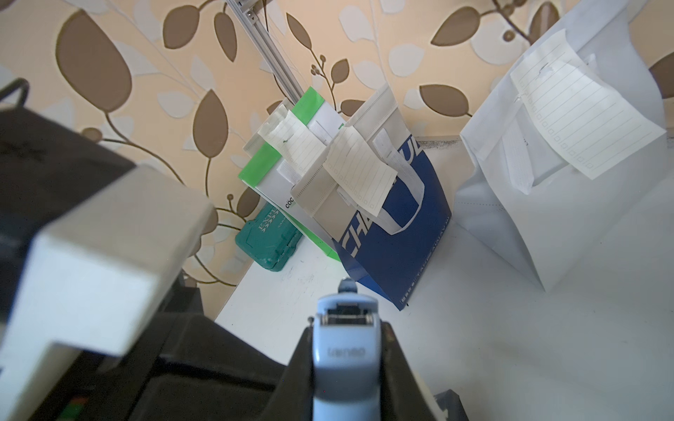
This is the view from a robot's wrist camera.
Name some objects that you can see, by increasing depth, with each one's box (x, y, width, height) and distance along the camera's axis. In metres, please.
- lined paper sheet: [510, 30, 155, 149], 0.243 m
- lined paper sheet: [323, 126, 74, 90], 0.311 m
- lined paper sheet: [259, 112, 67, 64], 0.407 m
- teal plastic case: [235, 203, 67, 69], 0.595 m

